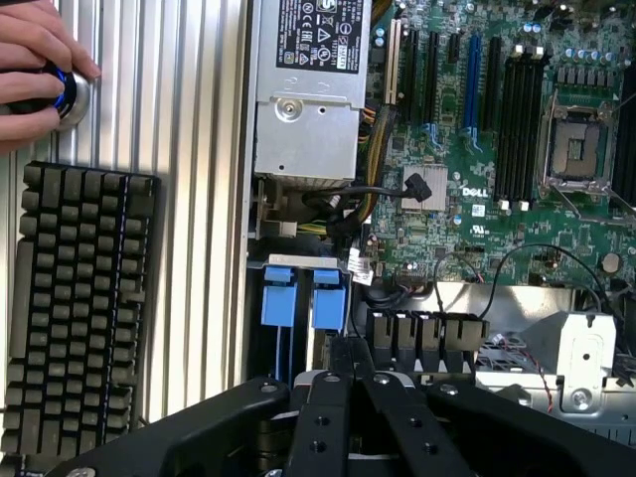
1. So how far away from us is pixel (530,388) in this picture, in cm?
Estimated at 33.2 centimetres.
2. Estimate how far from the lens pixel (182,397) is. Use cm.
The depth is 42.4 centimetres.
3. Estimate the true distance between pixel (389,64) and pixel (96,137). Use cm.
That's roughly 30.3 centimetres.
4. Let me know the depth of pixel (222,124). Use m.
About 0.404 metres.
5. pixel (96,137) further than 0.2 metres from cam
Yes
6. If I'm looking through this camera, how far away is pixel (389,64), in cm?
Looks like 37.0 centimetres.
